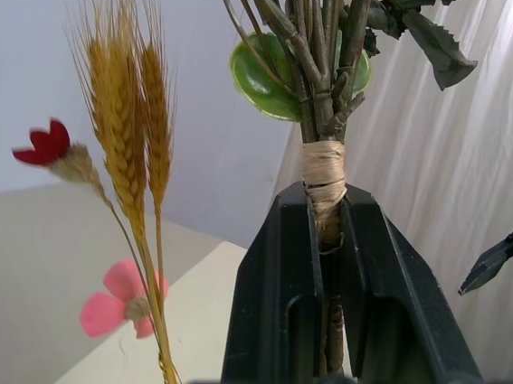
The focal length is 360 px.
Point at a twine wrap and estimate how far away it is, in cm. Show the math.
Pixel: (323, 157)
Edge pixels: (322, 141), (327, 243)
Apparent span = √((327 - 322)² + (243 - 141)²) = 102 px
Actual span ≈ 2.5 cm
Depth = focal length × actual span / apparent span = 360 × 2.5 / 102 = 8.8 cm
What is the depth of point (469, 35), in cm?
111.2
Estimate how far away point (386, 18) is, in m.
0.121
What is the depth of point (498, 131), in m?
1.133
